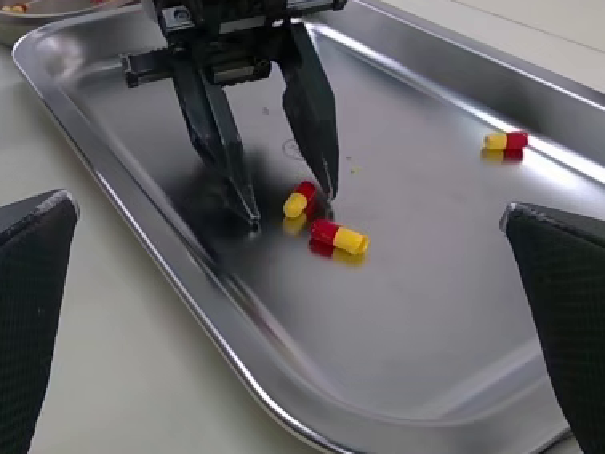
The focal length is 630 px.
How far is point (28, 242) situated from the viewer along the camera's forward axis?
0.078m

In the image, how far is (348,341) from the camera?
202 millimetres

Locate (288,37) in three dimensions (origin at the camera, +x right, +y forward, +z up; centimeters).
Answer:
(-0.6, 25.2, 7.8)

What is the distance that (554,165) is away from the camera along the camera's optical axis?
0.937ft

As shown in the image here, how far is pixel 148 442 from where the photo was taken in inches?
6.75

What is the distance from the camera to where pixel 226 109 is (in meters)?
0.240

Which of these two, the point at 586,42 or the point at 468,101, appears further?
the point at 586,42

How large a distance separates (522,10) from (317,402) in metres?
0.371

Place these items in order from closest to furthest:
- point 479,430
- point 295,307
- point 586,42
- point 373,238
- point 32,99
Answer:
1. point 479,430
2. point 295,307
3. point 373,238
4. point 32,99
5. point 586,42

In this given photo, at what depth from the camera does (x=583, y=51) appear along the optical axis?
15.03 inches

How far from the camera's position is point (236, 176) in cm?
23.5

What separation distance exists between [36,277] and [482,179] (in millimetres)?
226

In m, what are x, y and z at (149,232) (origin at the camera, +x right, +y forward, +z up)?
(-0.051, 0.204, -0.002)

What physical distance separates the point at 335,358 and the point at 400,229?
0.231 ft

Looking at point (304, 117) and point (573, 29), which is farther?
point (573, 29)

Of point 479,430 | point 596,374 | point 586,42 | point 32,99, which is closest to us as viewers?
point 596,374

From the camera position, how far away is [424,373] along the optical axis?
19.5 centimetres

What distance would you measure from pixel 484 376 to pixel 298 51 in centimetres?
13.8

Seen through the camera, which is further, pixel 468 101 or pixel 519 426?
pixel 468 101

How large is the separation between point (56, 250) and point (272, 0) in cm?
16.6

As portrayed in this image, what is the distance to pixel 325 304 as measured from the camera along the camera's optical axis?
215mm

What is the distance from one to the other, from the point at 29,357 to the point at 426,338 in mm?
148

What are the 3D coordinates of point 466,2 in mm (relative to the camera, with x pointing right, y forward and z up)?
(117, 447, 162)
